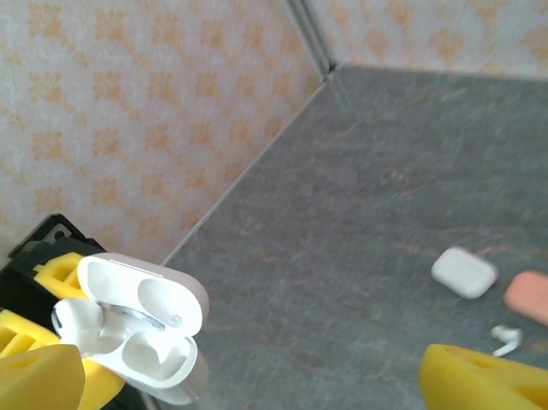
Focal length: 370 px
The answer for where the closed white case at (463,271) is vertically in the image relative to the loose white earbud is up.
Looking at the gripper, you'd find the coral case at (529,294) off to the right in this shot.
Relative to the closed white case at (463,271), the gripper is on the left.
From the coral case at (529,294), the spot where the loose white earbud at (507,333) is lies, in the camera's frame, 0.9 inches left, 1.5 inches down and 0.0 inches back.
